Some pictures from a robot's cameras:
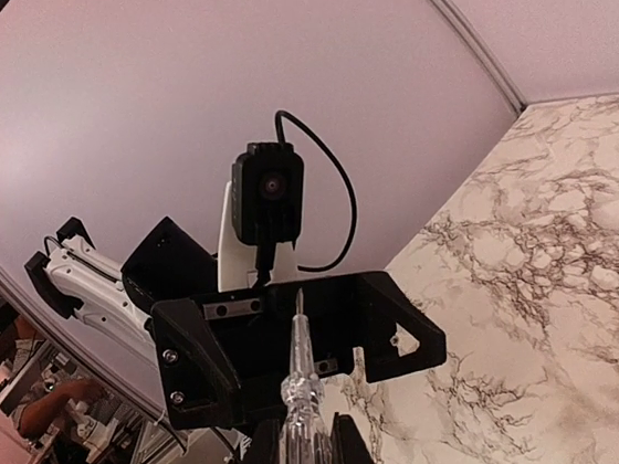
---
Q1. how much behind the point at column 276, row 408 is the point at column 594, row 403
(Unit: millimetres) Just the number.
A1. 30

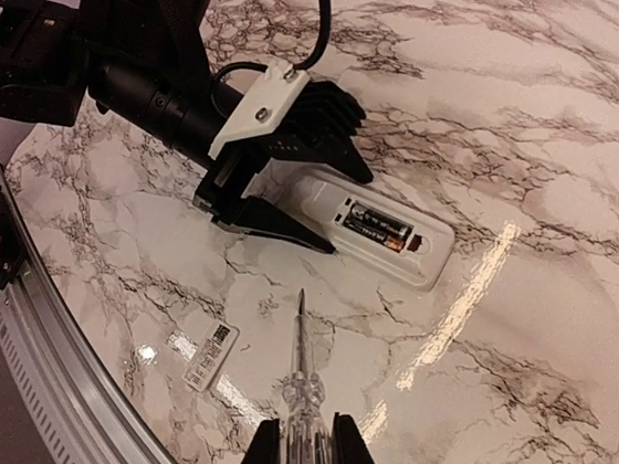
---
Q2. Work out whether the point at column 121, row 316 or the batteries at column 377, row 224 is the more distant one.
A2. point at column 121, row 316

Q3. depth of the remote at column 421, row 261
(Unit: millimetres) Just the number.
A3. 251

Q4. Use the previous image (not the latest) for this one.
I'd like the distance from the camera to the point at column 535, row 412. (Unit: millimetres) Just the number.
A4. 259

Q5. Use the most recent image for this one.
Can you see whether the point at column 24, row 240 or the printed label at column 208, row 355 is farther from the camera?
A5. point at column 24, row 240

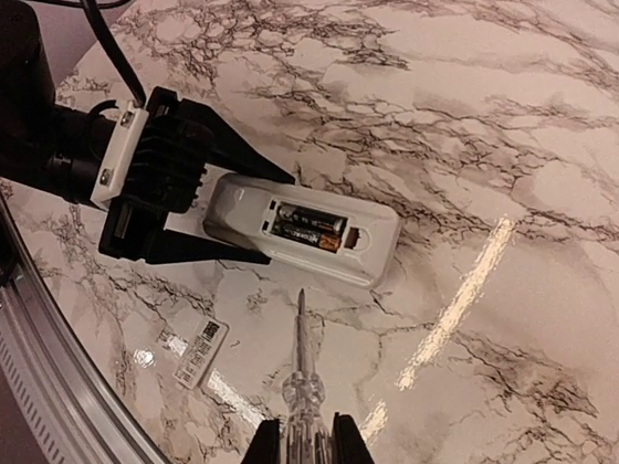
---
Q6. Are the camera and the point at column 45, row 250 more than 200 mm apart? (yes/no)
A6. Yes.

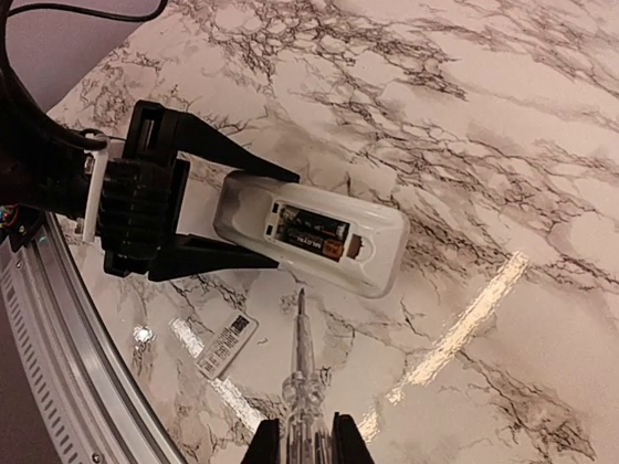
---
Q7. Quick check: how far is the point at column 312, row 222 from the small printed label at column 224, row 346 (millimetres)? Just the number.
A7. 128

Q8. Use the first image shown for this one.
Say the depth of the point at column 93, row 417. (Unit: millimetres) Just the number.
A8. 1075

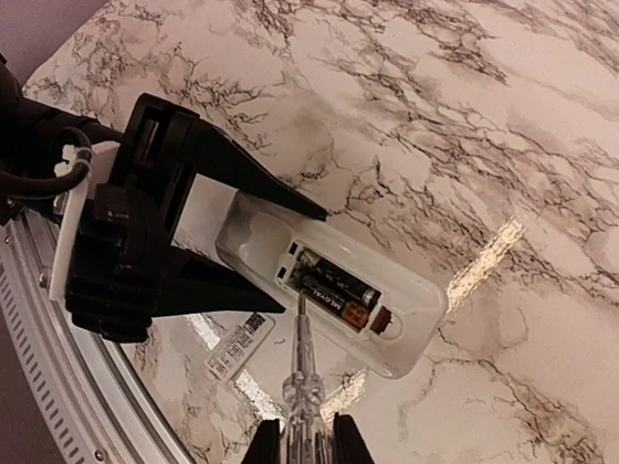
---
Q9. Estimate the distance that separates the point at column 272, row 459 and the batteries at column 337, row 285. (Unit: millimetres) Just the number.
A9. 108

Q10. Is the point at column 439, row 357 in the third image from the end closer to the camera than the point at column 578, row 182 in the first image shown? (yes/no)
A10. Yes.

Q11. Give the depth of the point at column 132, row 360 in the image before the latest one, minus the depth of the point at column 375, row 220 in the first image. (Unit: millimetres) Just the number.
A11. -433

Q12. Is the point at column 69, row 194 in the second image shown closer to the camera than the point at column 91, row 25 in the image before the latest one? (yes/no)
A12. Yes.

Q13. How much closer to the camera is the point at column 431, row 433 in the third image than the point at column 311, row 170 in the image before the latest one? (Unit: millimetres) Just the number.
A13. 118

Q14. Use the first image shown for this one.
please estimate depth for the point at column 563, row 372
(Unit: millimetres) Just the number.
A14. 266

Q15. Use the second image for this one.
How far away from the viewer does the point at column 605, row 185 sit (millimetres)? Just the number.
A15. 229

